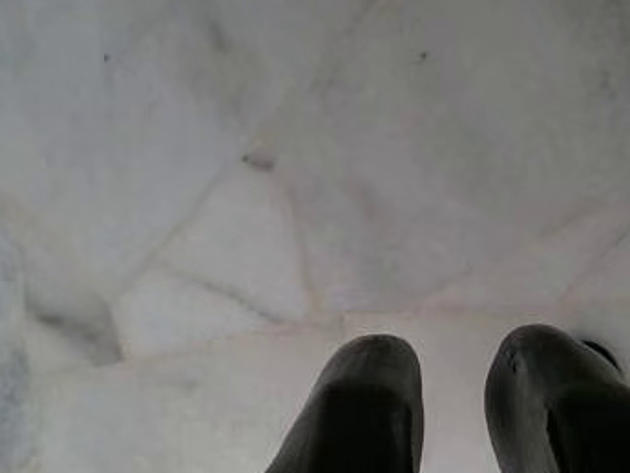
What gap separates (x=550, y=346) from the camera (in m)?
0.088

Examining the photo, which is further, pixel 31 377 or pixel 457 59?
pixel 31 377

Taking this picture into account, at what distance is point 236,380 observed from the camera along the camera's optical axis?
0.714 meters

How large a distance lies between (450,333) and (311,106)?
0.819ft

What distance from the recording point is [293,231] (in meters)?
0.715

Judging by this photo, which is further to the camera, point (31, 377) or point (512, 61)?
point (31, 377)

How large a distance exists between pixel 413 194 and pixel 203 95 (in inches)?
9.07

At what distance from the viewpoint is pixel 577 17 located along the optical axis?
0.660 metres

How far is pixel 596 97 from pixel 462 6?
14.8 centimetres

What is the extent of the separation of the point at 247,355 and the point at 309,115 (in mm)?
233

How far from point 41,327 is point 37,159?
17.1 centimetres

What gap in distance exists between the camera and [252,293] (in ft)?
2.361

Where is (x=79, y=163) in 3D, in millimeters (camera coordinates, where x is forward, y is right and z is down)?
(790, -233, -71)

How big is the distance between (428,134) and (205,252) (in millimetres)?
241

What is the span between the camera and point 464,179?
26.48 inches

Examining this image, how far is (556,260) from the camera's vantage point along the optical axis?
2.100 ft

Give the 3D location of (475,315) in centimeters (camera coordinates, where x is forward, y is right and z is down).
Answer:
(65.6, 14.4, 7.1)

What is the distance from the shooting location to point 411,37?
701 millimetres

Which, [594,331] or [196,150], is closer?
[594,331]

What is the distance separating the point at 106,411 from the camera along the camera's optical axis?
750 millimetres

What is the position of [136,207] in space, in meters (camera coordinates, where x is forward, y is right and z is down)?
(0.765, -0.174, -0.027)
